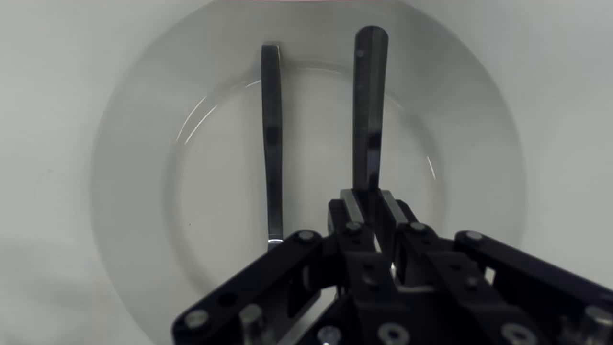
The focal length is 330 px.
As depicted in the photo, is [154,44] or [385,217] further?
[154,44]

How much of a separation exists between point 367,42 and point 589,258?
211mm

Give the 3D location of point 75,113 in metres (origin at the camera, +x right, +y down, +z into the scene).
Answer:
(-0.150, -0.039, 0.218)

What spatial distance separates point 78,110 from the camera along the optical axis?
0.218 m

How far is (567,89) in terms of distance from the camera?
8.10 inches

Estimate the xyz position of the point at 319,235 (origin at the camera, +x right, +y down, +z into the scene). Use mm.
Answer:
(7, 24, 122)

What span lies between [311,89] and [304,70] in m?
0.012

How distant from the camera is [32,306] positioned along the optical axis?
236mm

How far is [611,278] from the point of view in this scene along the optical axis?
0.220 m

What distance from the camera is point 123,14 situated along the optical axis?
0.210m

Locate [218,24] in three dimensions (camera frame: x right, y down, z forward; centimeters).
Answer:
(-4.7, -8.4, 18.6)

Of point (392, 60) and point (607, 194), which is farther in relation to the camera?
point (607, 194)

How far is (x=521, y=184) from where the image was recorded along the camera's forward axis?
0.189 meters

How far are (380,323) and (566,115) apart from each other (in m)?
0.214

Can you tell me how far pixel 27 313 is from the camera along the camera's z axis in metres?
0.237

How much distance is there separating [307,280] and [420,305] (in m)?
0.040

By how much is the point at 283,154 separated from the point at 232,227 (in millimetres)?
60

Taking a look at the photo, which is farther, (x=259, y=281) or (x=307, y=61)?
(x=307, y=61)

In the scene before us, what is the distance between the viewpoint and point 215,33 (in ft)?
0.618

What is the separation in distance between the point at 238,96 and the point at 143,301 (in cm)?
14.7

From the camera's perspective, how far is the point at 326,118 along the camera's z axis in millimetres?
205

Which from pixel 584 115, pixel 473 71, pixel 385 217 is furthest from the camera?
pixel 584 115

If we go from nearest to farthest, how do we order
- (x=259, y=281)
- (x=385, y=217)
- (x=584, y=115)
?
(x=259, y=281) → (x=385, y=217) → (x=584, y=115)
